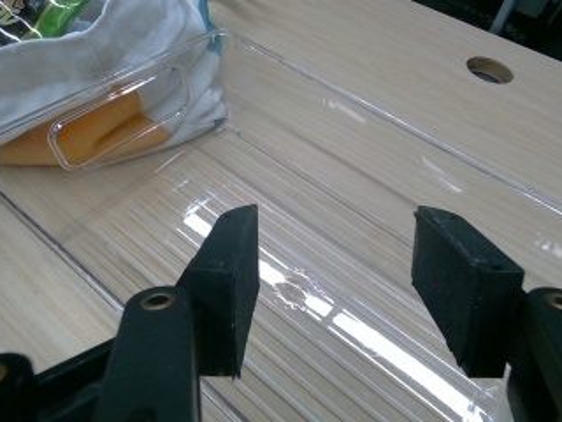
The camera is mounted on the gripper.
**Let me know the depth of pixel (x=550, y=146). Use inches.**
12.3 in

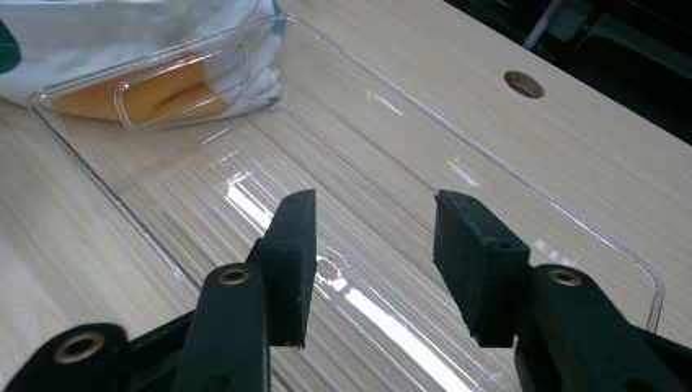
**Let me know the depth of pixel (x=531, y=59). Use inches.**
17.3 in

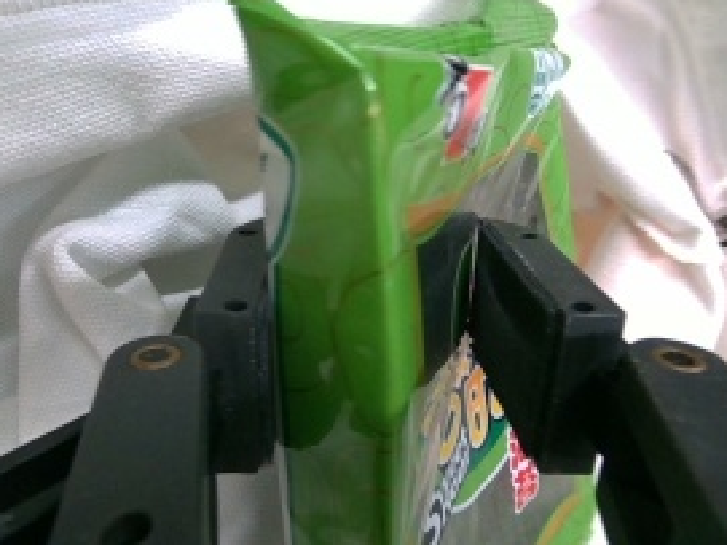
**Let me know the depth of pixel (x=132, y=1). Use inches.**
3.5 in

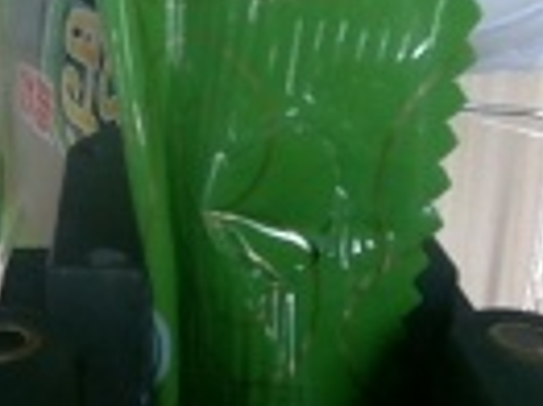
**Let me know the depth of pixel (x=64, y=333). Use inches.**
2.9 in

